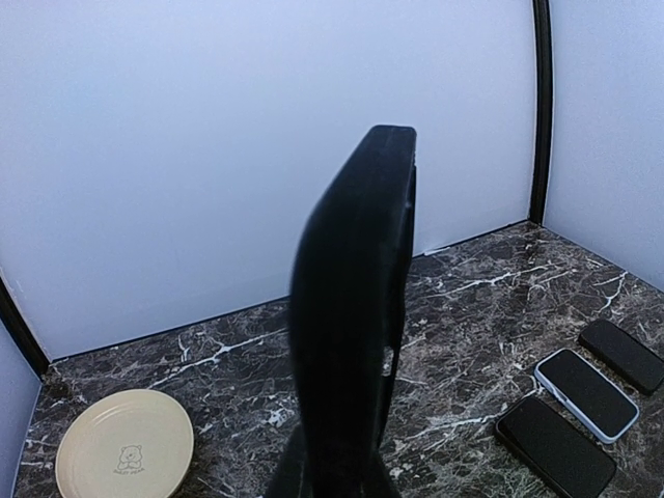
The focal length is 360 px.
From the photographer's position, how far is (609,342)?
0.390 meters

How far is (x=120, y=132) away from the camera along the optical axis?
456mm

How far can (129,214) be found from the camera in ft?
1.668

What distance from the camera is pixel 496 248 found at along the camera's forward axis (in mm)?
694

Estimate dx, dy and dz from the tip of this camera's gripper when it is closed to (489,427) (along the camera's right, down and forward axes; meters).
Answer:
(0.186, 0.148, 0.249)

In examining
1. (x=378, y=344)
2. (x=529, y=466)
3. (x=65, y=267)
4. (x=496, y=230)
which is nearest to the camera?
(x=378, y=344)

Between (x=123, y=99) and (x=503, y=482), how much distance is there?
0.685 meters

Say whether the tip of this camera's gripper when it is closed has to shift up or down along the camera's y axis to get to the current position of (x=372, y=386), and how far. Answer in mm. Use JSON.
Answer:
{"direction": "up", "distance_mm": 35}

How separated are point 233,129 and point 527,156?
0.685 m

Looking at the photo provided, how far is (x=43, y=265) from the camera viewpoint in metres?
0.479

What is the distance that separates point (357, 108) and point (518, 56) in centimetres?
43.3

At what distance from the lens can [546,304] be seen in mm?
510

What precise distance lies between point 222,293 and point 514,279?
0.530 meters

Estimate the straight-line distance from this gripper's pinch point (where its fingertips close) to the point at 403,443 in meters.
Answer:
0.313

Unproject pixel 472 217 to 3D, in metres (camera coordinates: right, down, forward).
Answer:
(0.339, -0.075, 0.761)

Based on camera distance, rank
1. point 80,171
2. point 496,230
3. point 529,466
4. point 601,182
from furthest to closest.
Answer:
point 496,230, point 601,182, point 80,171, point 529,466

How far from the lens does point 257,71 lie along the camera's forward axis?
49.4cm

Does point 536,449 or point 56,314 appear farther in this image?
point 56,314

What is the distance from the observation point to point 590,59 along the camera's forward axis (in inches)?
21.32

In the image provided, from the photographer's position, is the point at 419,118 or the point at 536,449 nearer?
the point at 536,449

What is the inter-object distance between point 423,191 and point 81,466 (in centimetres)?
73.4

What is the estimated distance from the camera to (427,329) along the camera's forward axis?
1.677ft

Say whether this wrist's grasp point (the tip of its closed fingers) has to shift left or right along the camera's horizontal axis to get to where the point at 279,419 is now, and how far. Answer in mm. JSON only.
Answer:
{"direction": "left", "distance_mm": 56}

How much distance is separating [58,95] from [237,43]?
0.941 feet

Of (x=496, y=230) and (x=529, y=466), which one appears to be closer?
(x=529, y=466)

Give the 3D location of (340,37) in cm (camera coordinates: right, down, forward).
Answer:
(2.8, -34.8, 51.2)

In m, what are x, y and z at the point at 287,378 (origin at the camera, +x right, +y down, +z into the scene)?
(-0.048, 0.172, 0.459)
